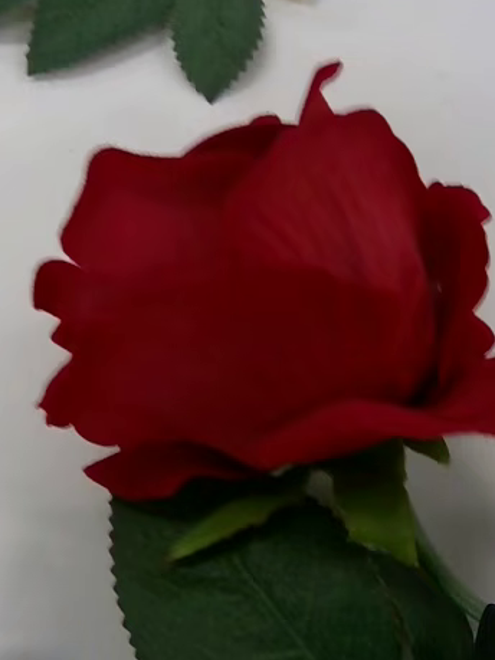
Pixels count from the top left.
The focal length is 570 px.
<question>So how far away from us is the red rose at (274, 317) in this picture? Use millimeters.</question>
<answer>~79 millimeters</answer>
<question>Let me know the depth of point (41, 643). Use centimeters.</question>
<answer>~11.6 centimeters</answer>
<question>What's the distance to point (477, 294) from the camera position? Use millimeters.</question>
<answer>~96 millimeters</answer>
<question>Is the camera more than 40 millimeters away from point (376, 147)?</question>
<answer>yes</answer>
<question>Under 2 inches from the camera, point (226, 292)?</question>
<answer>no</answer>
